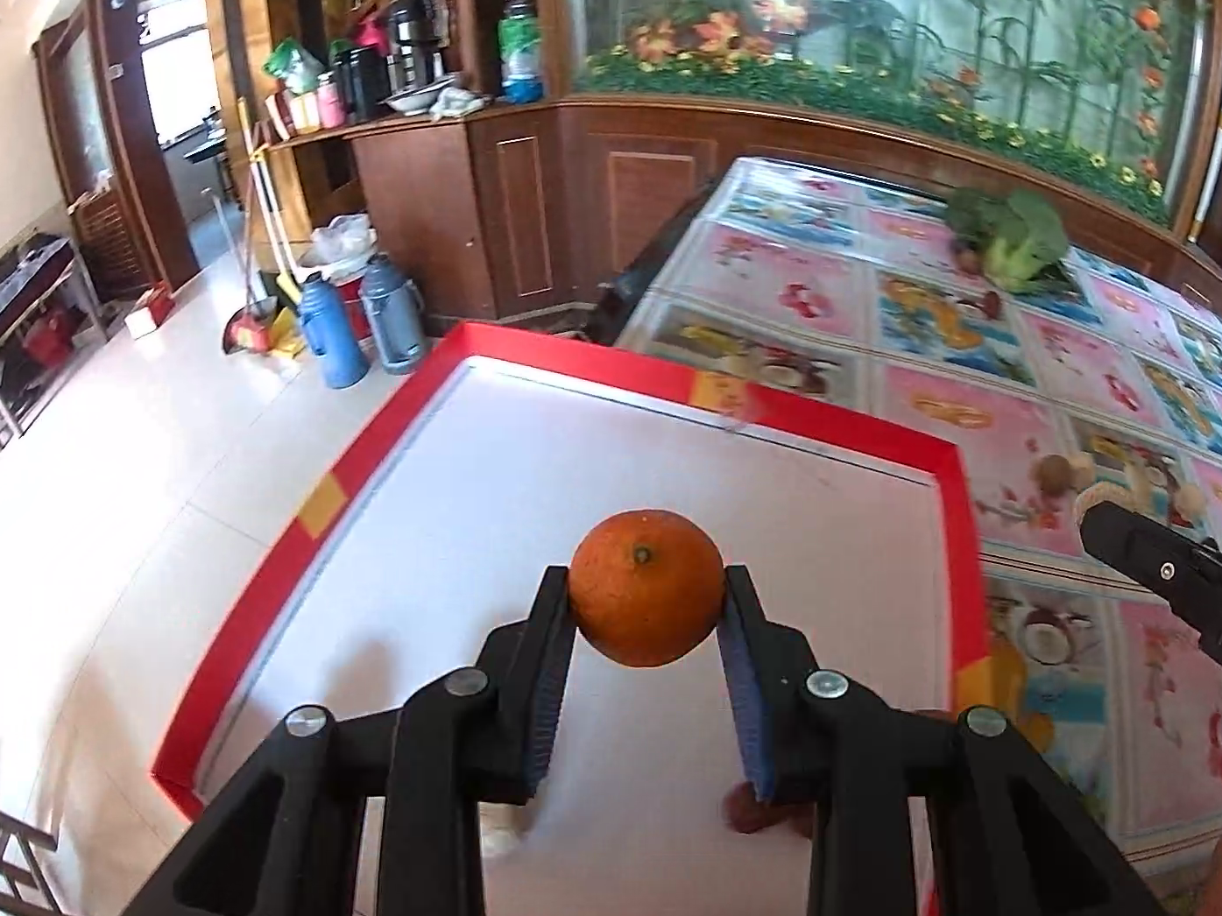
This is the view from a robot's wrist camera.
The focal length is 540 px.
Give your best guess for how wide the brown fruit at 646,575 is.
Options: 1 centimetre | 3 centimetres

3 centimetres

